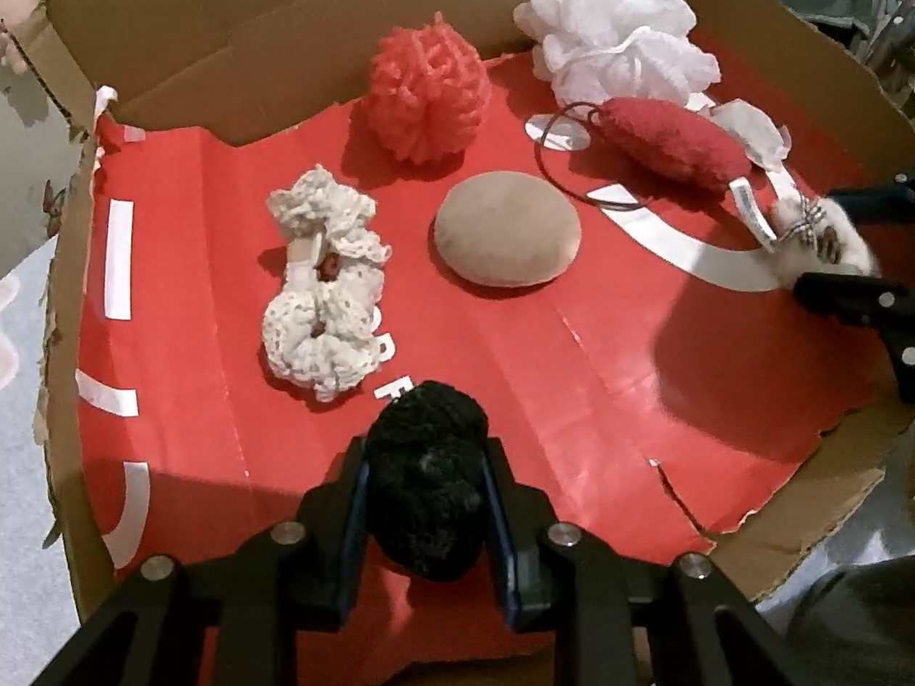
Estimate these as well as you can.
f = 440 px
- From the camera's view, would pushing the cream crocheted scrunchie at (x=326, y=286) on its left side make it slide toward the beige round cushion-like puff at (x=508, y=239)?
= yes
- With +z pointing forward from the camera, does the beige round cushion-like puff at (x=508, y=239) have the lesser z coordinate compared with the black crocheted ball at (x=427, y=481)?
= no
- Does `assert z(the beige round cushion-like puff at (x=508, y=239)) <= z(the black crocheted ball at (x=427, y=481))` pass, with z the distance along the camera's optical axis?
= no
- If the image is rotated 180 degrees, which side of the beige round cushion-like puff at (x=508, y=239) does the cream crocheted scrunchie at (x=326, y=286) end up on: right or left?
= right
